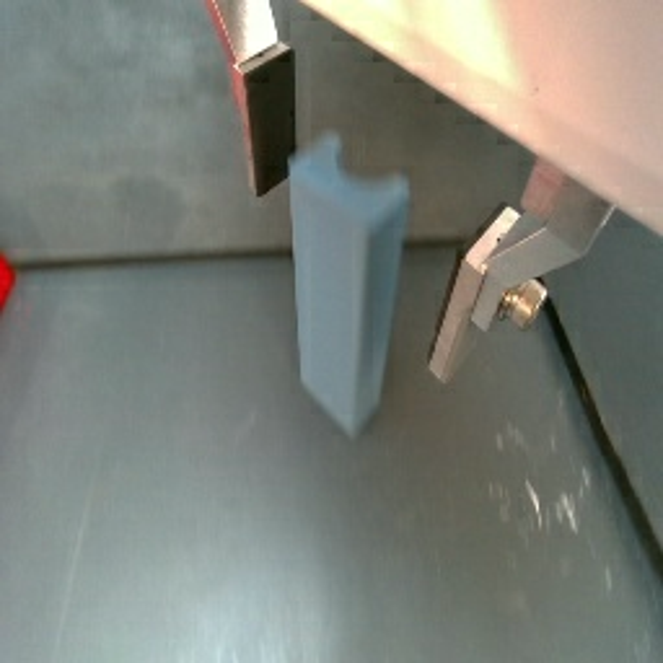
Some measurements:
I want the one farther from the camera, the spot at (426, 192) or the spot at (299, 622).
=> the spot at (426, 192)
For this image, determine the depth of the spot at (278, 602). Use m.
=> 0.168 metres
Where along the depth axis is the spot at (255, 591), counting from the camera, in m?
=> 0.170 metres
